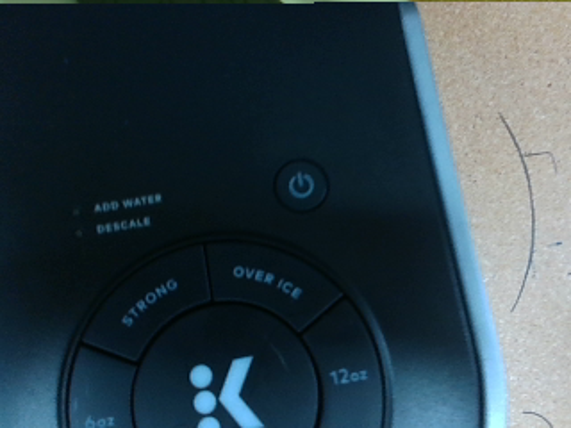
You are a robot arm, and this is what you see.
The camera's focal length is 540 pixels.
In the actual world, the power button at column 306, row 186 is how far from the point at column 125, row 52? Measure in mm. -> The distance is about 52 mm.
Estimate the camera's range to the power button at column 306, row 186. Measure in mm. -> 123 mm.
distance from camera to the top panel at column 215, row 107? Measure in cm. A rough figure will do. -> 13 cm or so.
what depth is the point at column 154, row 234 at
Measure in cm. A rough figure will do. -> I'd say 12 cm.
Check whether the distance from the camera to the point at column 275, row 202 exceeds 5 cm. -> Yes
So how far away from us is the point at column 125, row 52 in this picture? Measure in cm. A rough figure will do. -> The point at column 125, row 52 sits about 13 cm away.
